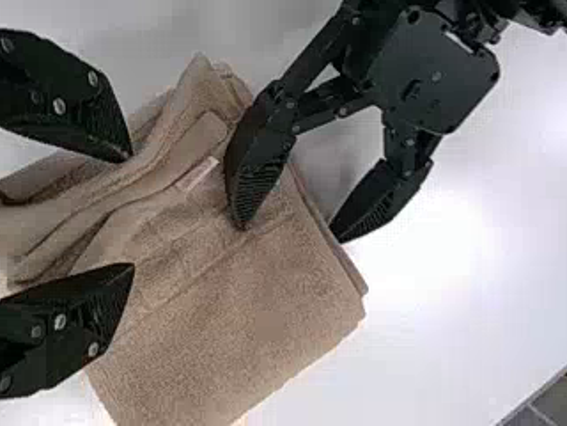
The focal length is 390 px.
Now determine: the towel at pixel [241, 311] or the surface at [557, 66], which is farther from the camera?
The surface at [557, 66].
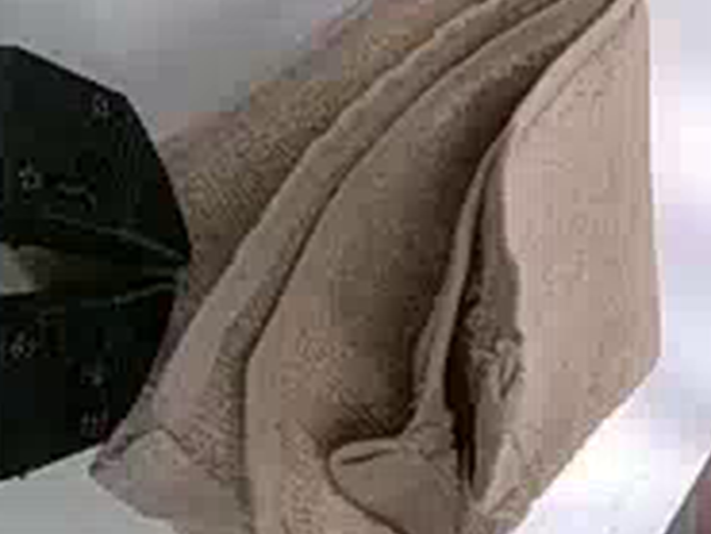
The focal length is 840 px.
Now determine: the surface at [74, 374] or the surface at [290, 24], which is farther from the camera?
The surface at [290, 24].
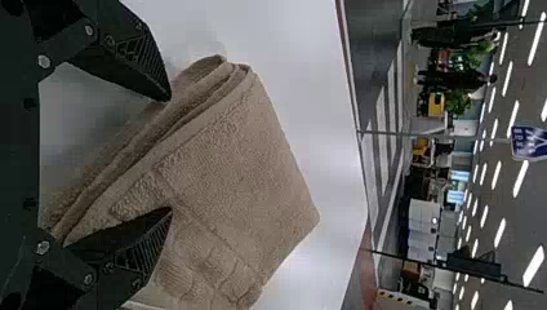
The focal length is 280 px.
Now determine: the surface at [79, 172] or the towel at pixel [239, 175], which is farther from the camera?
The towel at pixel [239, 175].
